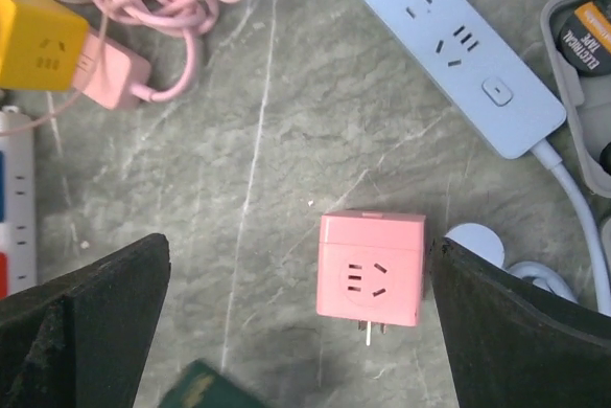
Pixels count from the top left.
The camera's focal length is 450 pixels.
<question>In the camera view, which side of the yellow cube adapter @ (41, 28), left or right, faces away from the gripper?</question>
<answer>Left</answer>
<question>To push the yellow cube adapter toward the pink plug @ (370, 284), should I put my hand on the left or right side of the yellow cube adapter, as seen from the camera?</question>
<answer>Left</answer>
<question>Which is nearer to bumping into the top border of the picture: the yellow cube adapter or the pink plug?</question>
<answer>The yellow cube adapter</answer>
